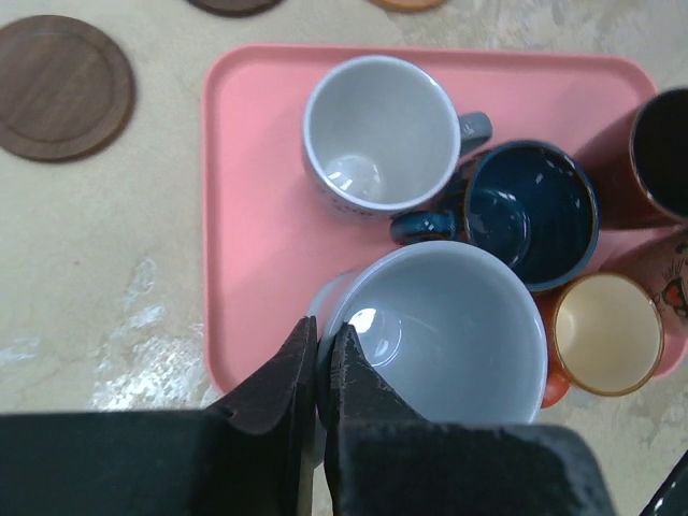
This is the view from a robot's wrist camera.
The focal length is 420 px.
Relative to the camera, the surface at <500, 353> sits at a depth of 15.7 centimetres.
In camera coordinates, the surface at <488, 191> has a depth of 26.0 centimetres.
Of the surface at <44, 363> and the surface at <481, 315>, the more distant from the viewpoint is the surface at <44, 363>.
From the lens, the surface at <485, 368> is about 16.1 centimetres away.
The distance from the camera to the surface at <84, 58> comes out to 24.7 centimetres.
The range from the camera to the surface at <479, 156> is 21.6 centimetres.
